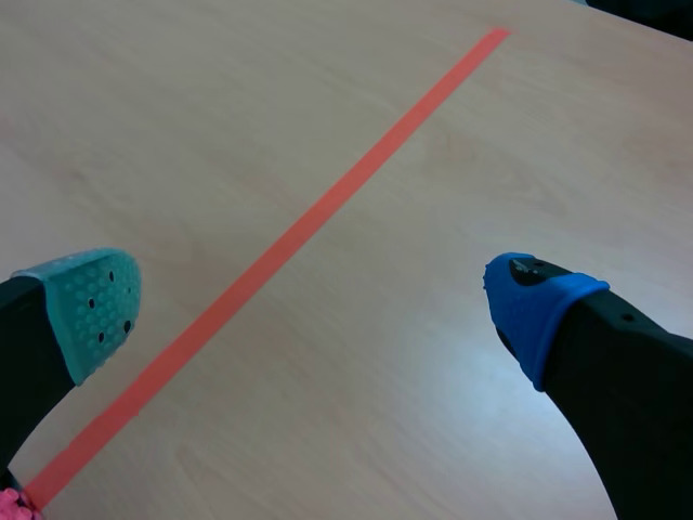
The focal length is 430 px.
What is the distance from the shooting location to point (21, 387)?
0.08m

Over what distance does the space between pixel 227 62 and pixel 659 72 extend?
0.47 metres

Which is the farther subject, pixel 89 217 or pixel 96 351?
pixel 89 217

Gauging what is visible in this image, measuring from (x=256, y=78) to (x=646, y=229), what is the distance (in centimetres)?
40.6

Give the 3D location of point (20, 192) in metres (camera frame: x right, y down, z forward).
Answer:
(-0.310, -0.061, 0.388)

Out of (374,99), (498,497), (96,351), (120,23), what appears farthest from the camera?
(120,23)

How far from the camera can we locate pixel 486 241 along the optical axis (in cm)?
35.3

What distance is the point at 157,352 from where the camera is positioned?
1.026 ft

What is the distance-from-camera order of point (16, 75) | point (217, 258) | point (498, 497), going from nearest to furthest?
point (498, 497) → point (217, 258) → point (16, 75)

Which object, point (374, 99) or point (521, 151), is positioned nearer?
point (521, 151)

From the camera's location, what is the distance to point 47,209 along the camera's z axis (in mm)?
378

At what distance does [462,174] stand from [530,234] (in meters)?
0.08

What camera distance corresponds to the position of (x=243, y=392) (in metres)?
0.30

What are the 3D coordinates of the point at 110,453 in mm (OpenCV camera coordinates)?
(-162, 131, 280)

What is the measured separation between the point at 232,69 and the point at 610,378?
48.5cm

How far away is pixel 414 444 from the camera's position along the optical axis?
0.28 metres

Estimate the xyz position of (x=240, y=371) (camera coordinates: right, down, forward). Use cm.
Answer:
(-8.1, 8.2, 30.5)

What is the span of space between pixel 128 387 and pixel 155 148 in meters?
0.23

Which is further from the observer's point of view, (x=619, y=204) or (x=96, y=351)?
(x=619, y=204)

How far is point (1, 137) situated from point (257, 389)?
0.38 m

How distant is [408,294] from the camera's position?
0.33 metres

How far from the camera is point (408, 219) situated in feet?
1.20

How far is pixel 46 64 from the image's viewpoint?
18.79 inches
